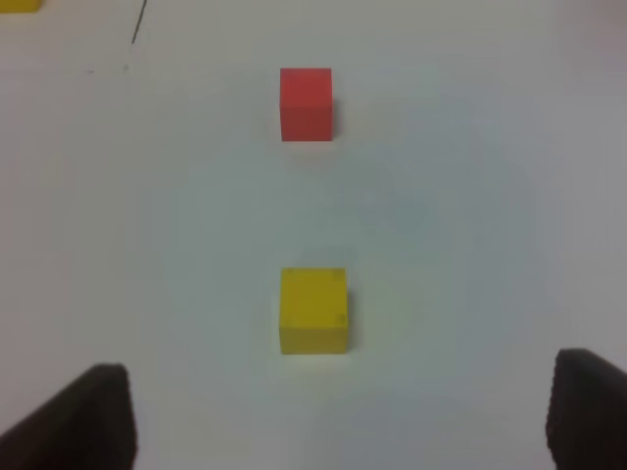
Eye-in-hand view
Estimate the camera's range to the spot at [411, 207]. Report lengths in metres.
0.44 m
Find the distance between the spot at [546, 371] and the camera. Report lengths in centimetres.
37 cm
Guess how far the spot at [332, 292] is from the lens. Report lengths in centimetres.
35 cm
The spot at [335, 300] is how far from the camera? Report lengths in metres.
0.35 m
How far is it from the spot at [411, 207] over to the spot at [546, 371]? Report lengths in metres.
0.14 m
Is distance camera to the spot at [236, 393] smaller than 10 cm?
nope
